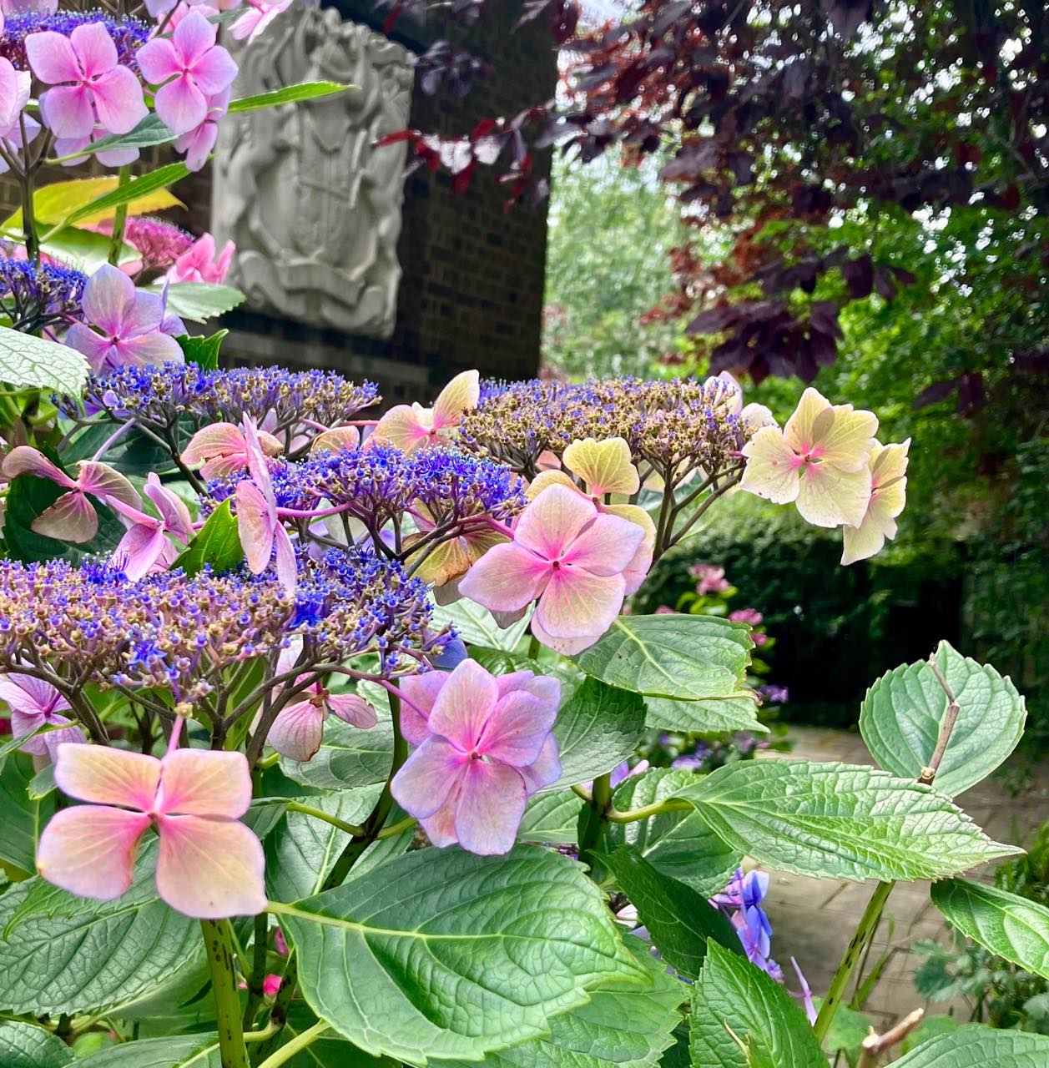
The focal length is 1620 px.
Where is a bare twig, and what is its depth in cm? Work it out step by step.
Location: (943, 727)
Edges: (930, 785), (935, 654)
Span in the image = sqrt((935 - 930)**2 + (785 - 654)**2) = 131 px
Actual span ~ 4.6 cm
Depth = focal length * actual span / span in the image = 1620 * 4.6 / 131 = 56.9 cm
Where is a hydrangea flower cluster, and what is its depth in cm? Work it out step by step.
Location: (227, 400)
Edges: (62, 400), (374, 401)
Span in the image = sqrt((374 - 62)**2 + (401 - 400)**2) = 312 px
Actual span ~ 11.2 cm
Depth = focal length * actual span / span in the image = 1620 * 11.2 / 312 = 58.2 cm
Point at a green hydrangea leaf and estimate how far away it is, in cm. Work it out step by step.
Location: (838, 821)
Edges: (678, 793), (1017, 850)
Span in the image = sqrt((1017 - 678)**2 + (850 - 793)**2) = 344 px
Actual span ~ 10.7 cm
Depth = focal length * actual span / span in the image = 1620 * 10.7 / 344 = 50.4 cm
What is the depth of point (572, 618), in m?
0.484
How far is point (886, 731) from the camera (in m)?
0.613
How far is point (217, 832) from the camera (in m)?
0.391
